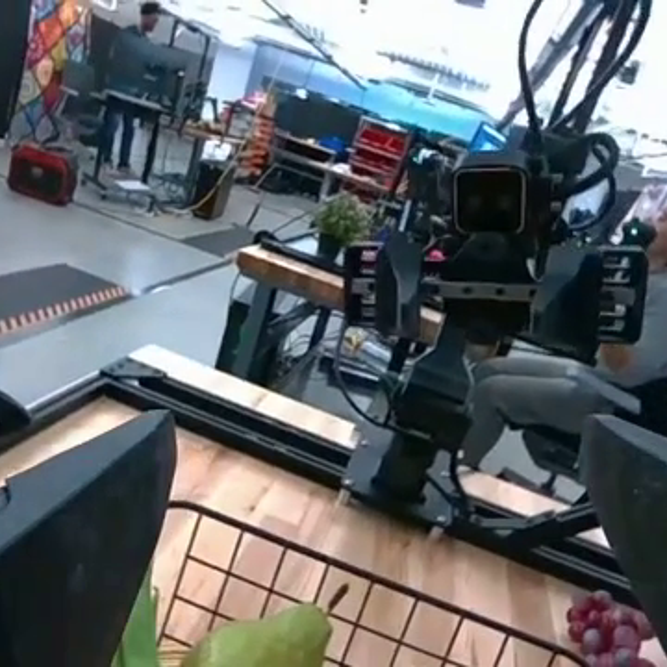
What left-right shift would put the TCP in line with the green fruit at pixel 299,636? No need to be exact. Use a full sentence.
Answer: Centering the tool tip on the green fruit at pixel 299,636 calls for a sideways translation of 3 cm to the left.
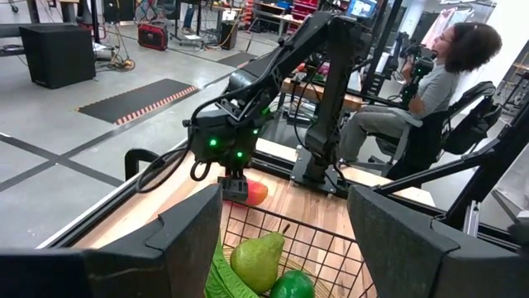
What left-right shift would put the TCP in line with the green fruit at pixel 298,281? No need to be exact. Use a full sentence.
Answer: Centering the tool tip on the green fruit at pixel 298,281 calls for a sideways translation of 4 cm to the right.
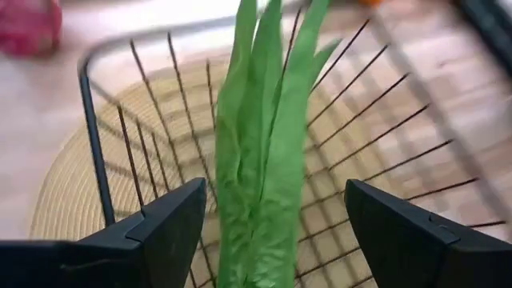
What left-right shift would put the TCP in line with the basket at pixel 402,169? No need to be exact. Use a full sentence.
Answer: Centering the tool tip on the basket at pixel 402,169 calls for a sideways translation of 17 cm to the right.
